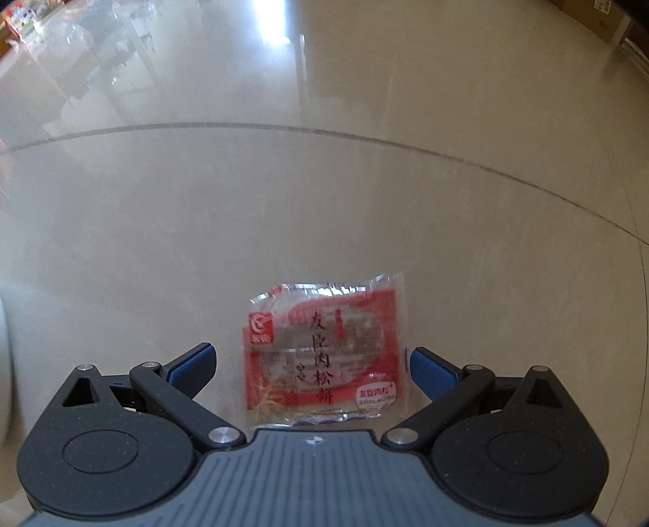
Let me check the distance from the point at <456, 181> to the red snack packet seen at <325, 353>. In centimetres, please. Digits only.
14.1

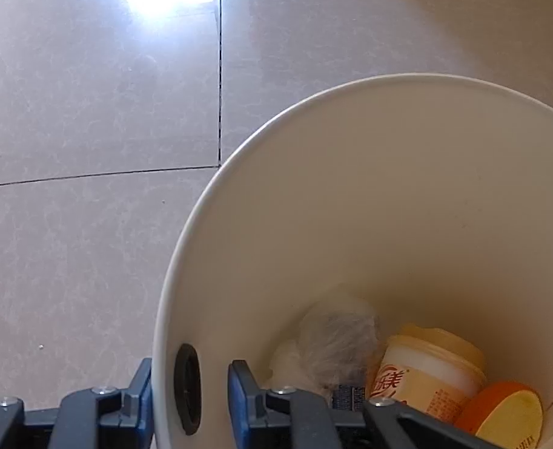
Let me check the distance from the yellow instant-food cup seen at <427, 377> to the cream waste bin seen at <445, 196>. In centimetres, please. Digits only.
12.2

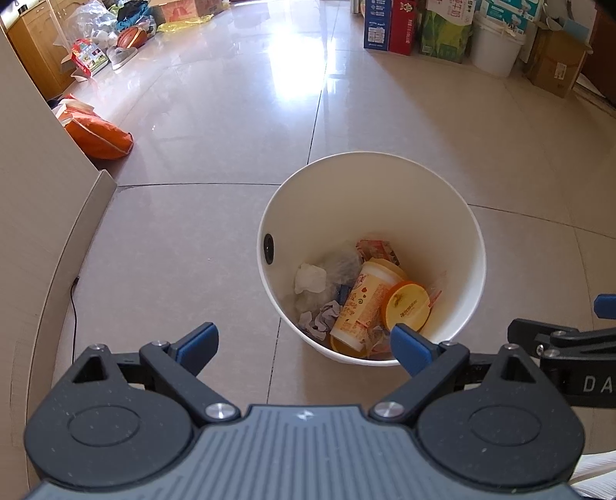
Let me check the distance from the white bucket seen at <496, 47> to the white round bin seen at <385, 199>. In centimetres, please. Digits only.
119.5

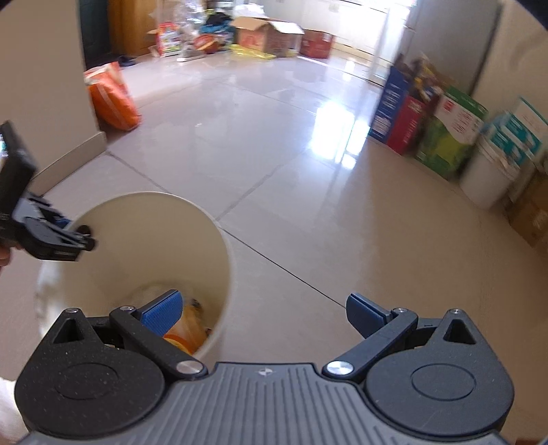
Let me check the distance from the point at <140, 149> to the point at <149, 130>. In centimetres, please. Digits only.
12.9

